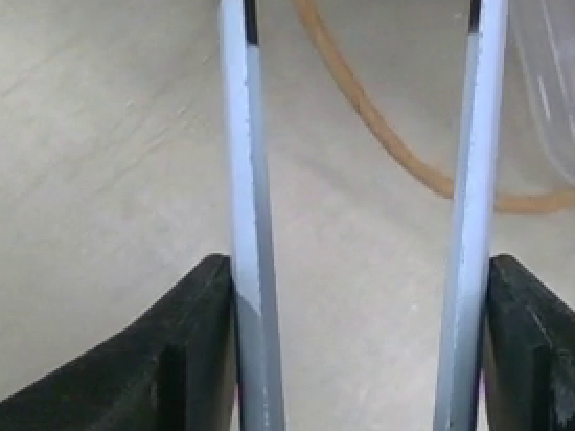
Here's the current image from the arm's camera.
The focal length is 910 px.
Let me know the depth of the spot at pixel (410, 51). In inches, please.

11 inches

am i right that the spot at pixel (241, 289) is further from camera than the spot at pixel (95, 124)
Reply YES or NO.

NO

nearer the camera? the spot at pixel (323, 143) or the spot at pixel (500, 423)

the spot at pixel (500, 423)

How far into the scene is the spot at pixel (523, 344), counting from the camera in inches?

4 inches

